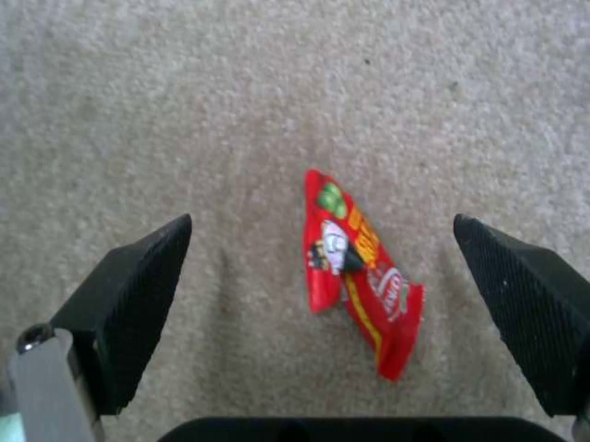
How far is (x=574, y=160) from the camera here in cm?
14.8

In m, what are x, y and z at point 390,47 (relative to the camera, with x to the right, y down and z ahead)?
(0.050, -0.068, 0.159)

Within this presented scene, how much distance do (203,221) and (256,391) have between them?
0.068 m

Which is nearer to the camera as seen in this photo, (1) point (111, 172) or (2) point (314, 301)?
(2) point (314, 301)

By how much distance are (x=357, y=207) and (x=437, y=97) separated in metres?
0.060

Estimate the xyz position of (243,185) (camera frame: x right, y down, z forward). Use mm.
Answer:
(-27, -13, 154)

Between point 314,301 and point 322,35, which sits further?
point 322,35

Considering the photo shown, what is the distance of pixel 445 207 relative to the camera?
148 millimetres

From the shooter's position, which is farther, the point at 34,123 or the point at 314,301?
the point at 34,123

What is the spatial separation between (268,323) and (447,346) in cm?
8.5

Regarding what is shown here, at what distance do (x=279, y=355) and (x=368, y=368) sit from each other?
42mm

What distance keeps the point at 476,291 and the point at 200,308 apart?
0.133m

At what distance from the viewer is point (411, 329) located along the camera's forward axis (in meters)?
0.130

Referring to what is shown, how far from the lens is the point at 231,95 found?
0.525 ft

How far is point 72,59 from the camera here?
0.547ft

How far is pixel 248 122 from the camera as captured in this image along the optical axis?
0.518 ft

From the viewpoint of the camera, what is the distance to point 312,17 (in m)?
0.163

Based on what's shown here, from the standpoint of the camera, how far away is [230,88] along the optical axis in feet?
0.527

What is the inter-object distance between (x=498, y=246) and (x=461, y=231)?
2.2 cm

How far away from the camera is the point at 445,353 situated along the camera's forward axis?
0.140m

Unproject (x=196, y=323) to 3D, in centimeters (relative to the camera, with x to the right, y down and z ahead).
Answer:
(-4.9, 3.9, 14.7)
